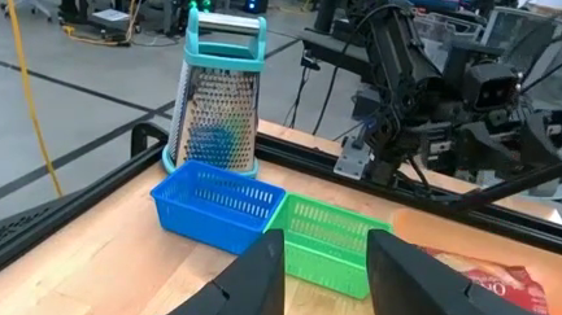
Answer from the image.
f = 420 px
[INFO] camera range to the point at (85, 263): 477 mm.
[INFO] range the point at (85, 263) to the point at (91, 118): 2441 mm.
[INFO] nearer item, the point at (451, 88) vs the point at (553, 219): The point at (451, 88).
